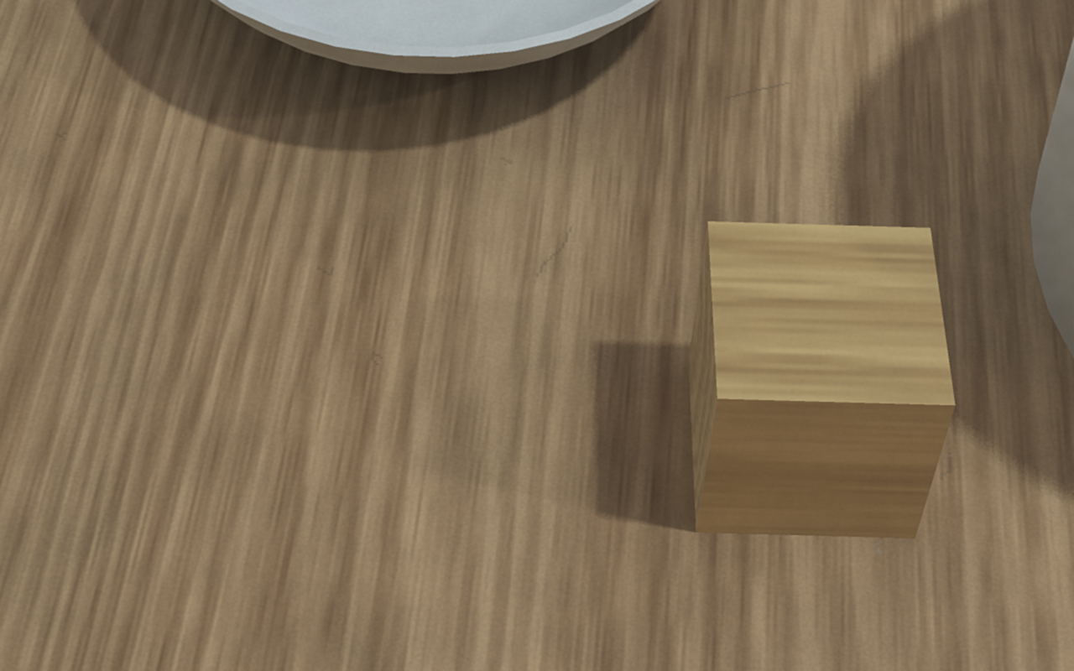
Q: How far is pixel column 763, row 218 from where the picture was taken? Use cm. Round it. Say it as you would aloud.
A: forty-nine centimetres
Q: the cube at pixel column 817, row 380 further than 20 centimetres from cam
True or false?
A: true
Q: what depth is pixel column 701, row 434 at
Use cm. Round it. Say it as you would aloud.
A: forty-three centimetres
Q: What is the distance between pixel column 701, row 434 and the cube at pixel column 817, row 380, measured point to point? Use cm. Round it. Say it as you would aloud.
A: three centimetres
